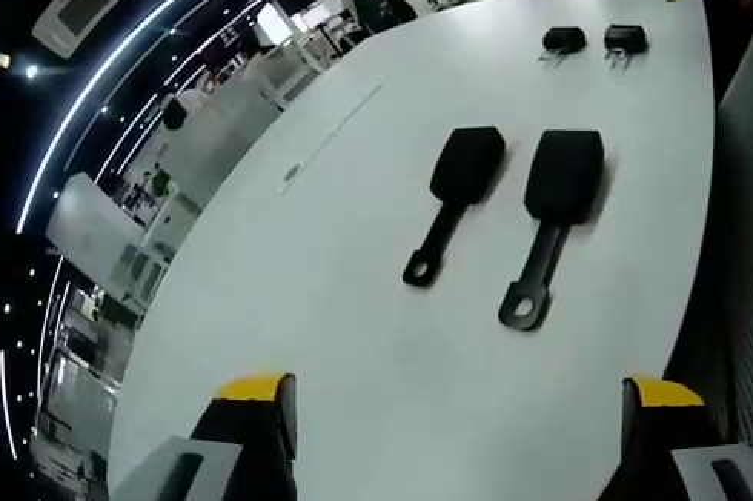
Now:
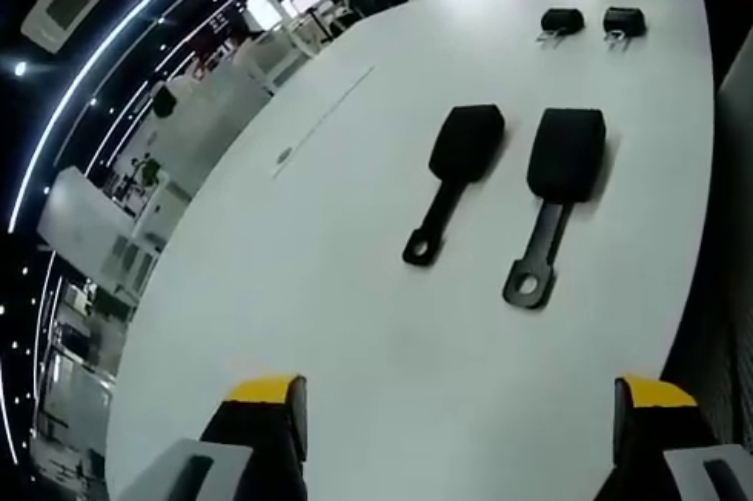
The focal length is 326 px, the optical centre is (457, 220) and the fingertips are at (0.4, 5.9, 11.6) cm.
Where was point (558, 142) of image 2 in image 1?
[556, 164]
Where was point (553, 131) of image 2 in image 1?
[551, 153]
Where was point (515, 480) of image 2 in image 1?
[511, 494]
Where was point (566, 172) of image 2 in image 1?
[563, 194]
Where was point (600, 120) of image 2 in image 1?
[598, 141]
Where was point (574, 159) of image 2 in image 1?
[572, 180]
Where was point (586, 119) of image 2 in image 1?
[584, 140]
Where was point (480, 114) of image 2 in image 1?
[480, 136]
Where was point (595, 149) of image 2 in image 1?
[593, 170]
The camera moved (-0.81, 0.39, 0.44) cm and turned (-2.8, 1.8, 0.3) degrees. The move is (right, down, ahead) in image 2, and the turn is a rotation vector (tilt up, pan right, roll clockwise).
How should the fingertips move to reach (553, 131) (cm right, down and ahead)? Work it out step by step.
In image 1: (551, 153)
Lens distortion: too large to triangulate
Depth by eye ≈ 22.8 cm
Right of the camera ≈ 7.2 cm
Down from the camera ≈ -6.6 cm
From the fingertips = (right, down, depth) - fingertips = (7.2, -6.6, 22.8) - (0.4, 5.9, 11.6) = (6.8, -12.5, 11.2) cm
Between the fingers? no
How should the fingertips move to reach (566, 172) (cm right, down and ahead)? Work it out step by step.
In image 1: (563, 194)
Lens distortion: small
With the camera's turn undone = (563, 194) rotated by (2.8, -1.8, -0.3) degrees = (552, 178)
Parallax in x = 552 - 566 = -14 px
Pixels from centre = 552 - 457 = 95 px
Depth = (focal length × move right - pixels from centre × move ahead) / parallax = (326 × (-0.81) - 95 × 0.44) / (-14) = (-264.06 - 41.8) / (-14) = -305.86 / (-14) = 21.8 cm
Right of the camera ≈ 7.7 cm
Down from the camera ≈ -3.3 cm
From the fingertips = (right, down, depth) - fingertips = (7.7, -3.3, 21.8) - (0.4, 5.9, 11.6) = (7.3, -9.2, 10.2) cm
Between the fingers? no
